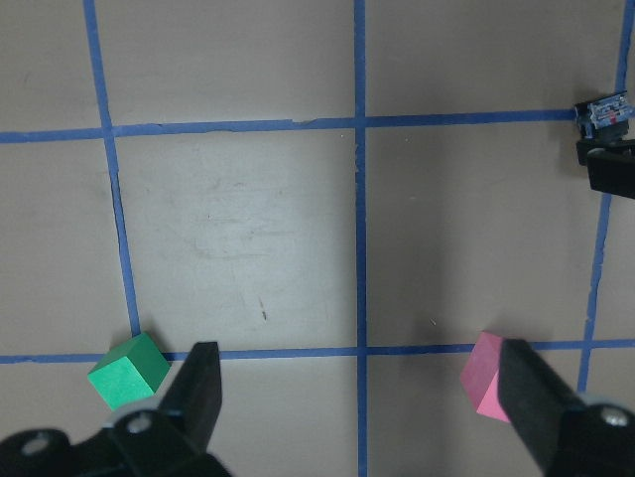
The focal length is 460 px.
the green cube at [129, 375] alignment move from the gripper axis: left: 20.8 centimeters, then down: 15.3 centimeters
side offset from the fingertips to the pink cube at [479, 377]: right: 13.5 centimeters
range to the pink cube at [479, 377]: 46.0 centimeters
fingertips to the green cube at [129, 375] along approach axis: 26.1 centimeters
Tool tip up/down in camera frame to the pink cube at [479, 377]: down
